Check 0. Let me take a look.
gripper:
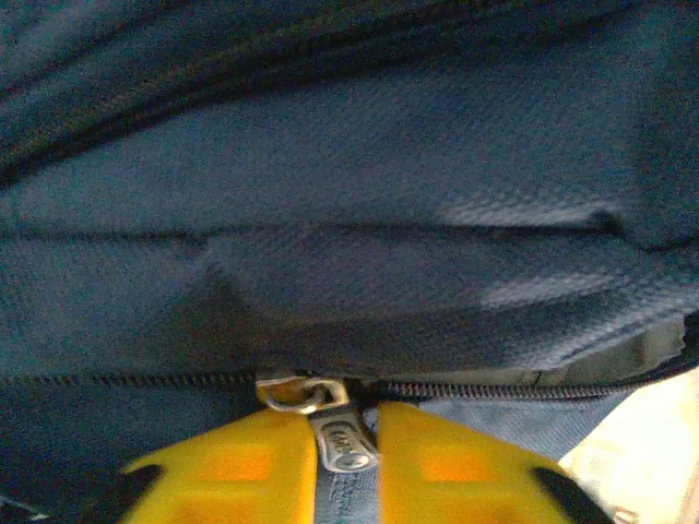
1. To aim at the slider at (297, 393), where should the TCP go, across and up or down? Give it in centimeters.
1.0 cm left, 0.8 cm up
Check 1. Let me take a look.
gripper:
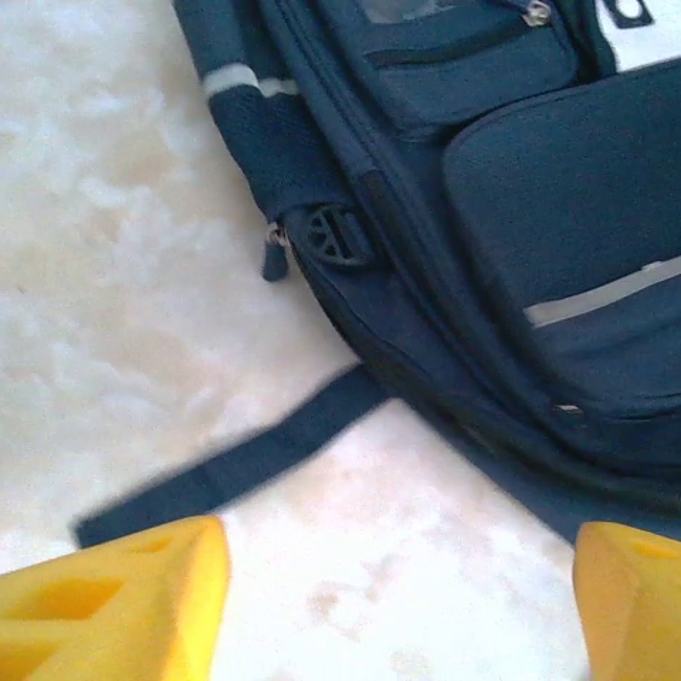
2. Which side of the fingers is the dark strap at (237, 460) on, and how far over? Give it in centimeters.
7.4 cm left
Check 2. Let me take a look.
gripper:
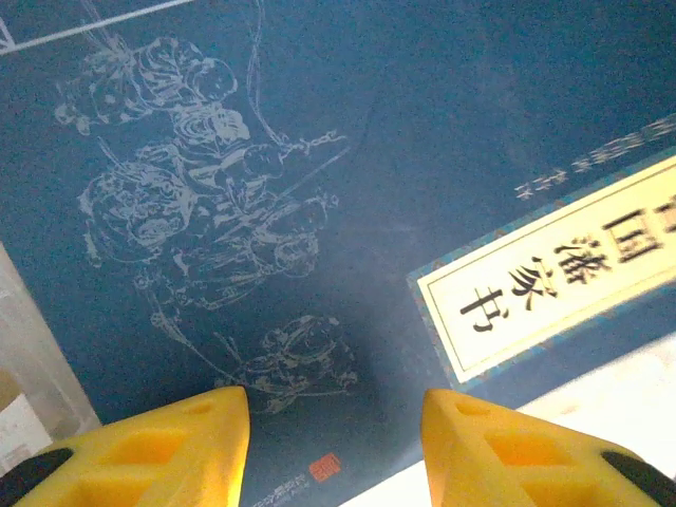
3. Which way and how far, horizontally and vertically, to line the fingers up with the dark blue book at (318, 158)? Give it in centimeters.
0.4 cm left, 5.1 cm up
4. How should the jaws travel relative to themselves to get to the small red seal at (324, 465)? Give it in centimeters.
0.2 cm left, 1.5 cm down, 0.3 cm back
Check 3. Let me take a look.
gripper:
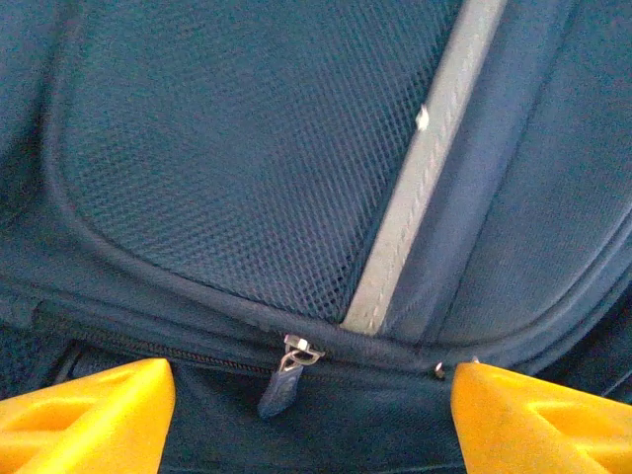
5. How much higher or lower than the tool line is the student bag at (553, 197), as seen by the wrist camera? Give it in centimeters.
3.3 cm up
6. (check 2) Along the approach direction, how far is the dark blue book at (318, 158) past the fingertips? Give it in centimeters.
2.4 cm
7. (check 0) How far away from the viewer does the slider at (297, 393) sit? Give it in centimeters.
9.0 cm
